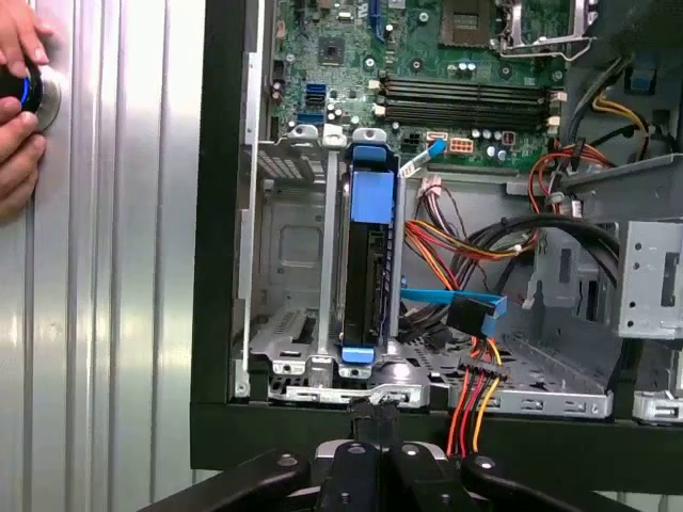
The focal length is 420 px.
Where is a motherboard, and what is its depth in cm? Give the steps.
Pixel: (413, 69)
Edge pixels: (271, 82), (561, 86)
Size in the image = √((561 − 271)² + (86 − 82)²) = 290 px
Actual size ≈ 24.0 cm
Distance from the camera = focal length × actual size / size in the image = 420 × 24.0 / 290 = 34.8 cm
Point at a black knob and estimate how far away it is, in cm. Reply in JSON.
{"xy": [27, 90], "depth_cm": 34.6}
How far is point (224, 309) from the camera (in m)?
0.204
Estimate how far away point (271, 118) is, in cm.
34.9
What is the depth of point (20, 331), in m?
0.379
